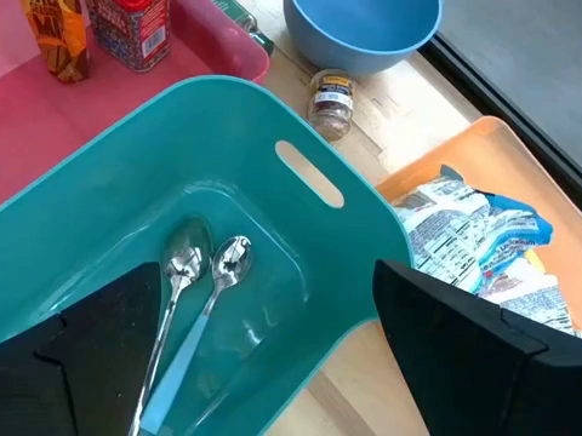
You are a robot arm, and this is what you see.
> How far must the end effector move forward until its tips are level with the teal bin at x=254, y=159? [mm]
197
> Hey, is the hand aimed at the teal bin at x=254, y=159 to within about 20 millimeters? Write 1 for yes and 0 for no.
1
